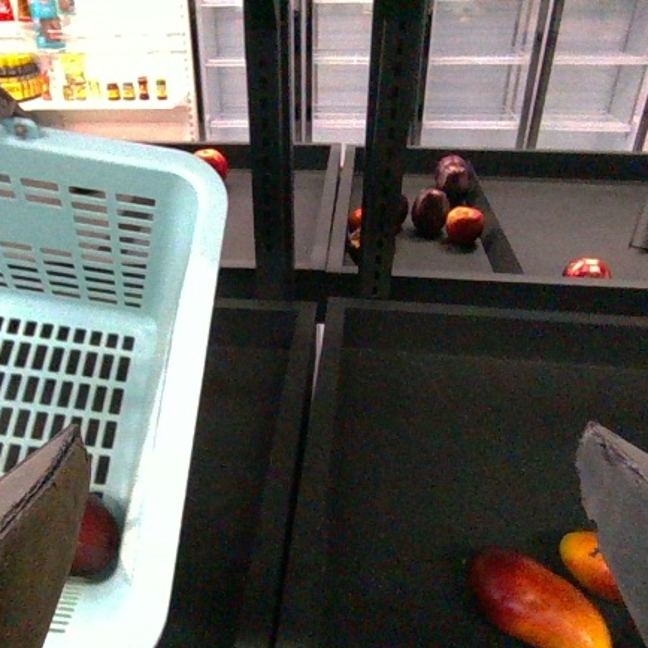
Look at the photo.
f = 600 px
### Does the end effector have to travel left to line up with the basket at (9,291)? True or false?
True.

### Would a 0.55 meters advance of the TCP along its approach vector fall short of the basket? True or false?
False.

